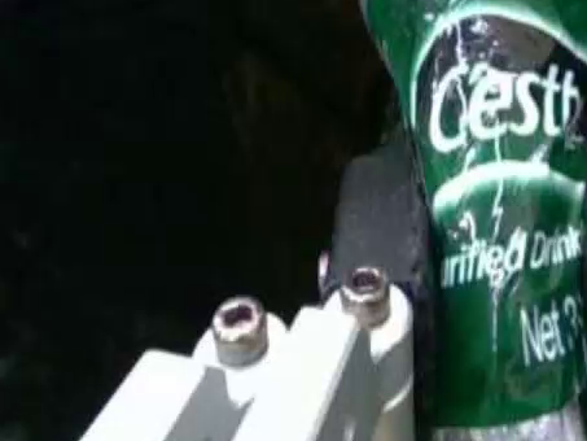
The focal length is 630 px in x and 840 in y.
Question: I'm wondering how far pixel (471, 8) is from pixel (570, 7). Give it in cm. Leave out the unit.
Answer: 1.8

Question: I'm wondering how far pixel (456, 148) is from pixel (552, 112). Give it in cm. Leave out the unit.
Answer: 1.6

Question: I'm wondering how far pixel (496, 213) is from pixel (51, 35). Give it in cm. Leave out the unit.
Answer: 17.5

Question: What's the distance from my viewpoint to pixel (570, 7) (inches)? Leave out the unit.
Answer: 3.8

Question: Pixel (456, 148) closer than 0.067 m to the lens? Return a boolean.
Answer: false

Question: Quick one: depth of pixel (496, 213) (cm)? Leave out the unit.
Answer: 9.4

